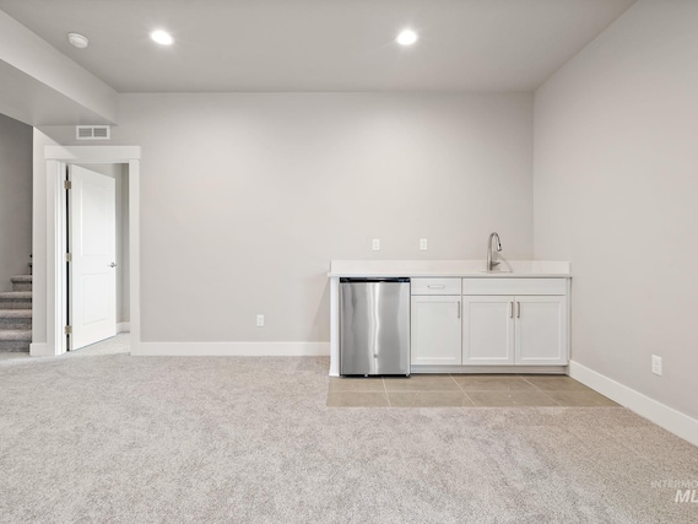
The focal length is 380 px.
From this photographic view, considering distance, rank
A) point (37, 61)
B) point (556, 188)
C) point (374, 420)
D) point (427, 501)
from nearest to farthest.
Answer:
point (427, 501) < point (374, 420) < point (37, 61) < point (556, 188)

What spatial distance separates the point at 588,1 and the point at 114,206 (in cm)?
508

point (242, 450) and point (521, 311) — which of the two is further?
point (521, 311)

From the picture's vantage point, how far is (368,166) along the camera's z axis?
3.77 meters

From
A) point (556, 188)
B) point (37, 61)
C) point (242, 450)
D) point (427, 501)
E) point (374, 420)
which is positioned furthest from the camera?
point (556, 188)

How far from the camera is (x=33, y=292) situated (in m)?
3.76

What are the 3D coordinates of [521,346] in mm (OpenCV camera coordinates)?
(1459, 714, 3177)

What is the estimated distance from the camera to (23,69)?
8.58ft

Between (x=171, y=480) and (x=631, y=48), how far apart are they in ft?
11.9

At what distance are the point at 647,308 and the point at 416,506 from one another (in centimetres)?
193

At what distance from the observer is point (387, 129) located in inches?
148

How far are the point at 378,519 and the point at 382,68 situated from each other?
10.5 ft

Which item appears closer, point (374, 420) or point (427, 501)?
point (427, 501)

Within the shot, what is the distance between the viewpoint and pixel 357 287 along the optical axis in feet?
10.3

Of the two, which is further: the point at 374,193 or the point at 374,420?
the point at 374,193

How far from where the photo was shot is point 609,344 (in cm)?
271

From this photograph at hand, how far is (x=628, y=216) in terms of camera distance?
250 centimetres

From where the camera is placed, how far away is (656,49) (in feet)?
7.45

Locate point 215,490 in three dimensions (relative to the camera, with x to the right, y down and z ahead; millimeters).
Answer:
(-570, 973, 1599)

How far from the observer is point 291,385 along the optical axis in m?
2.90

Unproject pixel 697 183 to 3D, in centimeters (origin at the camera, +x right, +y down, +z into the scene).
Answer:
(186, -42, 202)

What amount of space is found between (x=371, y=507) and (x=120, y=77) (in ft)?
12.8

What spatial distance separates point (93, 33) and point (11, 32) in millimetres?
475
